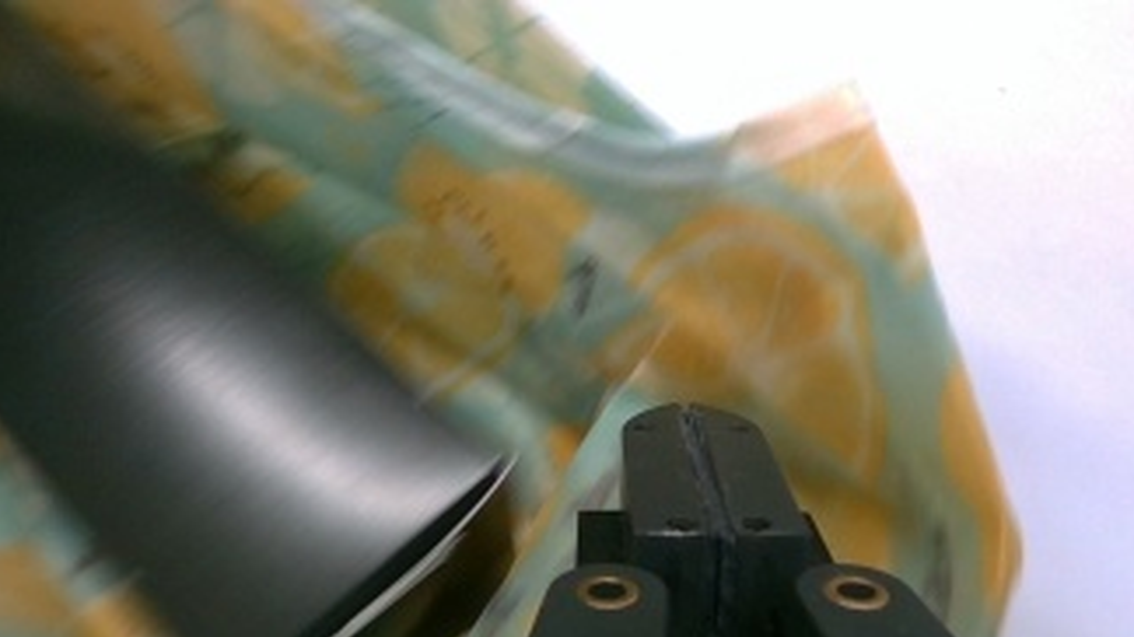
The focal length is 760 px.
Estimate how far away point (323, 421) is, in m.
0.108
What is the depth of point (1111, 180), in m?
0.232
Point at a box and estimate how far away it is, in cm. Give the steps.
Position in the image: (173, 456)
Opposite edges: (37, 464), (232, 236)
Size in the image = √((232 − 37)² + (464 − 236)²) = 300 px
Actual size ≈ 4.5 cm
Depth = focal length × actual size ÷ size in the image = 760 × 4.5 ÷ 300 = 11.4 cm
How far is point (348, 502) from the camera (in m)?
0.102
